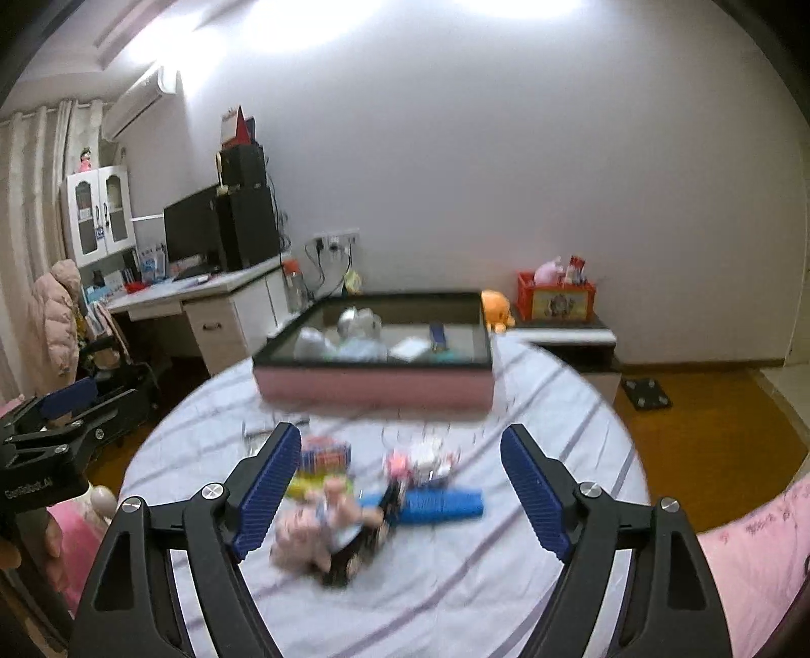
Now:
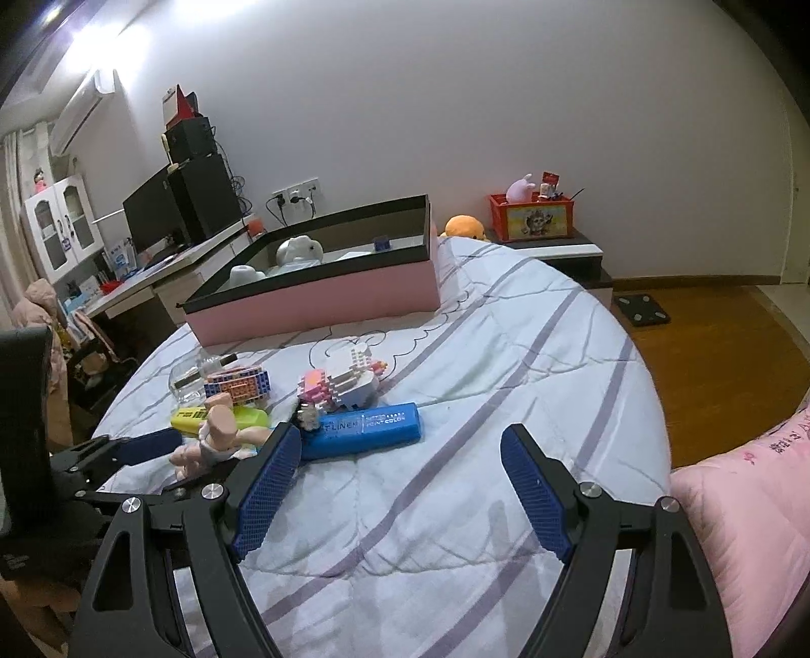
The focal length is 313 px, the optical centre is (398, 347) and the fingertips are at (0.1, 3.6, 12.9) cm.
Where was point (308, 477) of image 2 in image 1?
[396, 540]
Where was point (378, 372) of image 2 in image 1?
[452, 463]
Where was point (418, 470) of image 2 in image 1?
[483, 539]
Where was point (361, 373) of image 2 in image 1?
[440, 464]
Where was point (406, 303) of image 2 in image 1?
[466, 402]
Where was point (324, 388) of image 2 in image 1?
[407, 471]
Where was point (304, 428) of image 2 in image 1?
[399, 505]
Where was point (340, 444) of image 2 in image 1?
[423, 517]
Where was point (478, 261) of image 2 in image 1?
[521, 367]
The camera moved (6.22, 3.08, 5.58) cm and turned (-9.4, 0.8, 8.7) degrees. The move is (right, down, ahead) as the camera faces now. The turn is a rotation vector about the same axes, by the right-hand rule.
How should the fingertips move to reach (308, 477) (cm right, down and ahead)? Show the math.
In image 1: (396, 540)
Lens distortion: too large to triangulate
Depth ≈ 15.4 cm
Right of the camera ≈ -4.9 cm
Down from the camera ≈ 7.1 cm
From the fingertips = (right, down, depth) − fingertips = (-4.9, 7.1, 15.4) − (0.1, 3.6, 12.9) = (-5.0, 3.5, 2.5) cm
Between the fingers? no
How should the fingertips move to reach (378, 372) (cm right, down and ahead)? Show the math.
In image 1: (452, 463)
Lens distortion: small
Without the rotation = (452, 463) rotated by (9.4, -0.8, -8.7) degrees = (458, 399)
Parallax in x = 458 − 378 = 80 px
Pixels from centre = 458 − 398 = 60 px
Depth = (focal length × move right − pixels from centre × move ahead) ÷ parallax = (313 × 6.22 − 60 × 5.58) ÷ 80 = (1946.86 − 334.8) ÷ 80 = 1612.06 ÷ 80 = 20.2 cm
Right of the camera = (x − centre x) × depth ÷ focal length = (378 − 398) × 20.2 ÷ 313 = -1.3 cm
Down from the camera = (y − centre y) × depth ÷ focal length = (372 − 347) × 20.2 ÷ 313 = 1.6 cm
From the fingertips = (right, down, depth) − fingertips = (-1.3, 1.6, 20.2) − (0.1, 3.6, 12.9) = (-1.4, -2.0, 7.3) cm
Between the fingers? no
